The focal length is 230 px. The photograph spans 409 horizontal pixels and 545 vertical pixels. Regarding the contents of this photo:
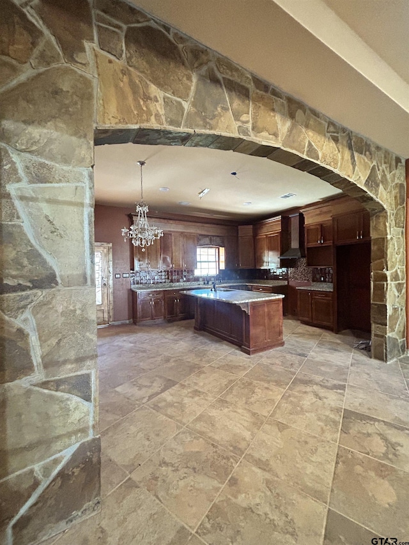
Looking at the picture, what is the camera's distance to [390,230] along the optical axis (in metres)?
3.05

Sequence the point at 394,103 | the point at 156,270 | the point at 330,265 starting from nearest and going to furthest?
the point at 394,103, the point at 330,265, the point at 156,270

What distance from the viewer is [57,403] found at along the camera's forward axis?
1075 millimetres

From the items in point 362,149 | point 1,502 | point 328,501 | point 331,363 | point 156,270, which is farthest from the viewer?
point 156,270

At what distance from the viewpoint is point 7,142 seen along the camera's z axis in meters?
0.99

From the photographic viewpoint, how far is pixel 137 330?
4965mm

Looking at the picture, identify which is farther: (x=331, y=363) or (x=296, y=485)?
(x=331, y=363)

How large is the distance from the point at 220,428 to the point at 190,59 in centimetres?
260

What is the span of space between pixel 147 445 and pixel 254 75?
2797mm

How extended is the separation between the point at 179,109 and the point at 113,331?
4.51 metres

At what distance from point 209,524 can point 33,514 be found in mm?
809

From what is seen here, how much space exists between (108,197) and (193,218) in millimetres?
2425

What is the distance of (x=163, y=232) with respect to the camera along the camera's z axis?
601 cm

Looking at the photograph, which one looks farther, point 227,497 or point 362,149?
point 362,149

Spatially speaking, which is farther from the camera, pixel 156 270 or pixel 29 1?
pixel 156 270

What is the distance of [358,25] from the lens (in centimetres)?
156

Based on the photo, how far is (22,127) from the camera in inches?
39.7

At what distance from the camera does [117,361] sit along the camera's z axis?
3275 millimetres

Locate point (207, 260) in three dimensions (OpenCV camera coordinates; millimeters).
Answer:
(89, -374, 7113)

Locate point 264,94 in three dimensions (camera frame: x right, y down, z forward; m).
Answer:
(0.45, -1.32, 1.71)

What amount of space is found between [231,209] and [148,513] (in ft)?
18.8

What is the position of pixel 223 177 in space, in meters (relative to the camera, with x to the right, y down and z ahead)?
(0.33, -1.60, 3.88)

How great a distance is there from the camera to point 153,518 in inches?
46.5
